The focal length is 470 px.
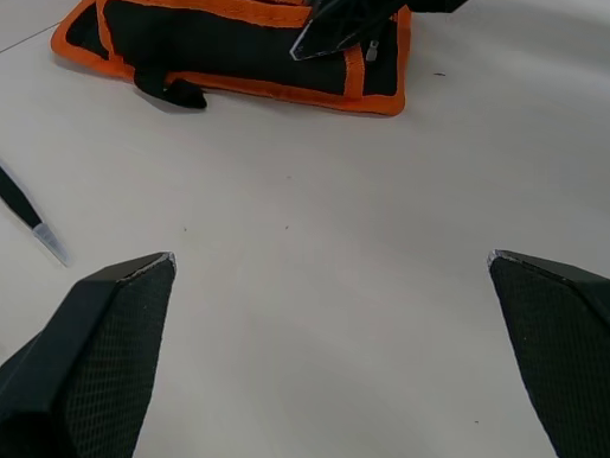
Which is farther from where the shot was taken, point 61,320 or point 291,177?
point 291,177

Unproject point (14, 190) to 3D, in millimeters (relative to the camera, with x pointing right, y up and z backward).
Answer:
(-144, 19, -227)

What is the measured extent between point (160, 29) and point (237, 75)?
0.050m

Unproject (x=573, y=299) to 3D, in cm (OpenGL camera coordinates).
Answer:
(4.2, -1.1, -7.4)

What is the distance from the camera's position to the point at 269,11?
245mm

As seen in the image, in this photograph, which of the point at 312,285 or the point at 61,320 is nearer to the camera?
the point at 61,320

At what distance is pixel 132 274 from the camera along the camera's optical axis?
0.262 feet

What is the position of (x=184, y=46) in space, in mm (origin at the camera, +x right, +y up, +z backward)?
(-69, 104, -263)

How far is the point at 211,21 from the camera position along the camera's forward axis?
25.2 centimetres

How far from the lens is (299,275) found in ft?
0.657

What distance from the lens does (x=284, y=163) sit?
243 millimetres

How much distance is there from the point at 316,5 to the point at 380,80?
0.059 metres

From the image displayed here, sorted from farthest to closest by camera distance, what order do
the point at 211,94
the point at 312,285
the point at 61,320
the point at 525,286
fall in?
the point at 211,94, the point at 312,285, the point at 525,286, the point at 61,320

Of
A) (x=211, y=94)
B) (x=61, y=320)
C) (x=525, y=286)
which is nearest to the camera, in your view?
(x=61, y=320)

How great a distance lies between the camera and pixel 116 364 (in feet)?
0.231

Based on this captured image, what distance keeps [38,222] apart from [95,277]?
167 millimetres

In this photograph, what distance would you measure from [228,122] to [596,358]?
226 millimetres

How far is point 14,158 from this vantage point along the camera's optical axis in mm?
244

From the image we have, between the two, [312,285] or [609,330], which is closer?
[609,330]

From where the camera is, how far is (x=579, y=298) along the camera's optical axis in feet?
0.238

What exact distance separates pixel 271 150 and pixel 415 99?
9.5cm

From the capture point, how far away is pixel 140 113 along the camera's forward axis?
0.268 m
